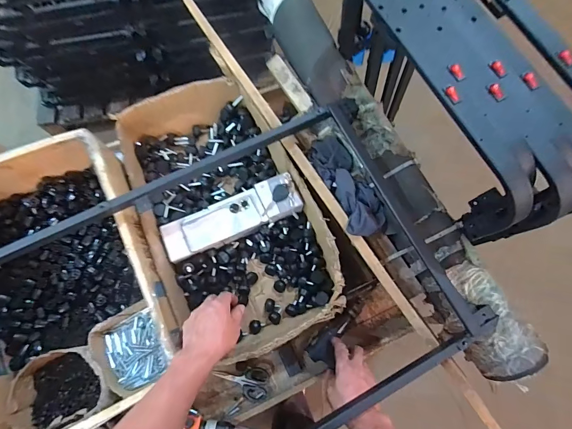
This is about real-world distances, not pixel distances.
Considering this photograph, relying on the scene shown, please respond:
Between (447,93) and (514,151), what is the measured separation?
122 millimetres

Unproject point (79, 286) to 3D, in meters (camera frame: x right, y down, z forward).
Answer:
(-0.448, 0.156, 0.709)

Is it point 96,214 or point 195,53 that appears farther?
point 195,53

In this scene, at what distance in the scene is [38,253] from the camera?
706mm

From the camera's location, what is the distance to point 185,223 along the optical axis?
716mm

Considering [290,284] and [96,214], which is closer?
[96,214]

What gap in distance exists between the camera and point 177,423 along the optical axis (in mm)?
416

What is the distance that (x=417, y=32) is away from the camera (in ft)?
1.660

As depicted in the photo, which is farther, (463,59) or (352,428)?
(352,428)

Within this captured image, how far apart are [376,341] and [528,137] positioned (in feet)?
1.751

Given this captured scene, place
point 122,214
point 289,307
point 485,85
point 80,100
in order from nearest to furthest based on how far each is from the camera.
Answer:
point 485,85
point 122,214
point 289,307
point 80,100

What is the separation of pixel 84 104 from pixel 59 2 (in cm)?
48.6

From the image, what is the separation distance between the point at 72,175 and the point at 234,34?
0.868m

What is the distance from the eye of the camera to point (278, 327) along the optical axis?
703 mm

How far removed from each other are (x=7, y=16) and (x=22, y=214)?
835mm

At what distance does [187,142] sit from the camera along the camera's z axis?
32.62 inches

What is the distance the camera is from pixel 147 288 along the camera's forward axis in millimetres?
574

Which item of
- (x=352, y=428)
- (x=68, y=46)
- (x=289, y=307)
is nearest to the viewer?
(x=352, y=428)

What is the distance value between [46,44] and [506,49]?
4.704ft

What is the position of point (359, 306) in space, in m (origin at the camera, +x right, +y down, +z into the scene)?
(0.168, 0.211, 0.747)

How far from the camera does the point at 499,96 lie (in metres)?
0.473

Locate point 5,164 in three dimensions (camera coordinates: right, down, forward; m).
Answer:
(-0.553, -0.099, 0.643)

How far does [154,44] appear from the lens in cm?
131.6
